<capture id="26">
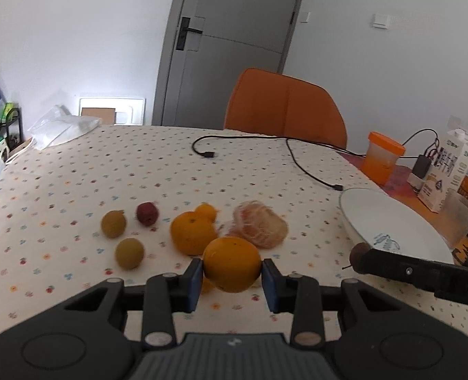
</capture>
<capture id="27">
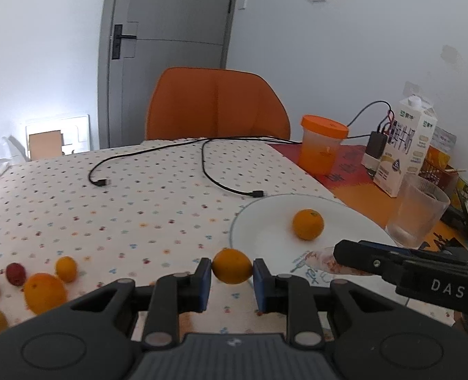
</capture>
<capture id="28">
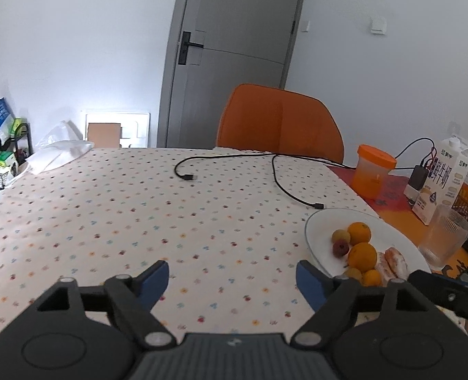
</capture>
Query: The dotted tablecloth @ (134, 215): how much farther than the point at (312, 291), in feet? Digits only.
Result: 0.7
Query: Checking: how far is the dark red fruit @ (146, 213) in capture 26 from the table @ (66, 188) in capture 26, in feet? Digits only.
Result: 0.4
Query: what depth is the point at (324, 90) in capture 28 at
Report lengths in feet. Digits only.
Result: 4.5
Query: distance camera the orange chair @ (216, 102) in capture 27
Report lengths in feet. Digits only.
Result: 2.6
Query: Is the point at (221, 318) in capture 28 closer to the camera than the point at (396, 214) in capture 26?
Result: yes
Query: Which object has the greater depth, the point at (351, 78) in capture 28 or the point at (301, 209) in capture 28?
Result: point at (351, 78) in capture 28
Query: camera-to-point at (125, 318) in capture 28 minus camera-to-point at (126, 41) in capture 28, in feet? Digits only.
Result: -4.2
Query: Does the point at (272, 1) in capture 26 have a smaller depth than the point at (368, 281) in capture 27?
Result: no
